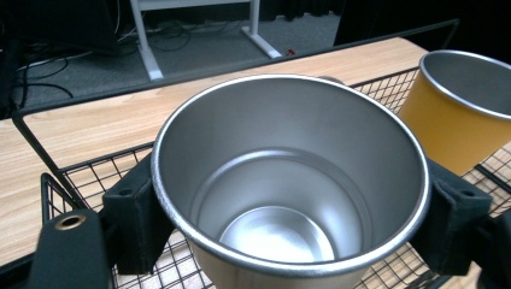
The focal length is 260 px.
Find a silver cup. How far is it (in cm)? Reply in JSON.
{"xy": [289, 181], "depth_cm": 13.3}
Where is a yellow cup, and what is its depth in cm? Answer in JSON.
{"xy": [458, 113], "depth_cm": 16.8}
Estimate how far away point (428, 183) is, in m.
0.062
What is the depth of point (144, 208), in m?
0.067
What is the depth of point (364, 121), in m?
0.086
